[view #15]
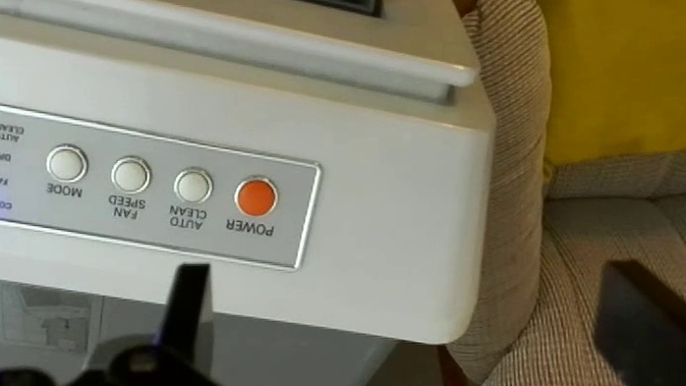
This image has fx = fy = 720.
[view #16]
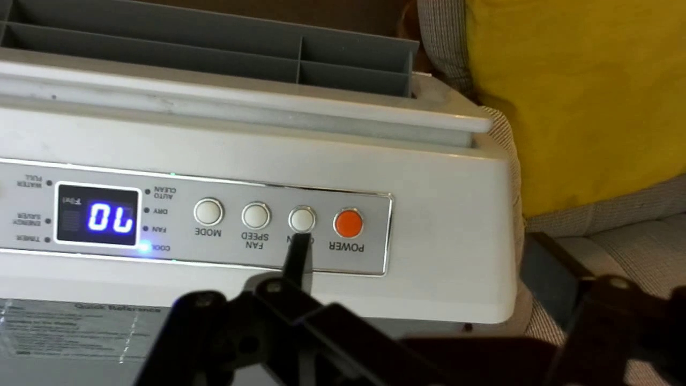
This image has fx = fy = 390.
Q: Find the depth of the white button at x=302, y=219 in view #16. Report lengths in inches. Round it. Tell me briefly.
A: Estimated at 9 in.
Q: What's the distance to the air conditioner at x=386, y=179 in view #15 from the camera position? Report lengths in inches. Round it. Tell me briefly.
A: 12 in from the camera.
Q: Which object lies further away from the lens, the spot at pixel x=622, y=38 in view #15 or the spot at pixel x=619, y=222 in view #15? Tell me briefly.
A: The more distant is the spot at pixel x=619, y=222 in view #15.
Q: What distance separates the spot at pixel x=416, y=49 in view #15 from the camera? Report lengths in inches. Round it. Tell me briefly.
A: Estimated at 12 in.
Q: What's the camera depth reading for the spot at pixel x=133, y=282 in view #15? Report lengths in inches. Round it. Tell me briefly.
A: Around 12 in.
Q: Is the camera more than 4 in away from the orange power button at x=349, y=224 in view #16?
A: yes
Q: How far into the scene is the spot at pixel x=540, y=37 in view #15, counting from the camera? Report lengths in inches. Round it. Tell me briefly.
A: That's 22 in.
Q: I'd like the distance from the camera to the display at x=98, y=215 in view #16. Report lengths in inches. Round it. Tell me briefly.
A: It's roughly 8 in from the lens.
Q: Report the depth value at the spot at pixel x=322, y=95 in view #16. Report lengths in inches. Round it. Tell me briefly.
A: Maybe 9 in.
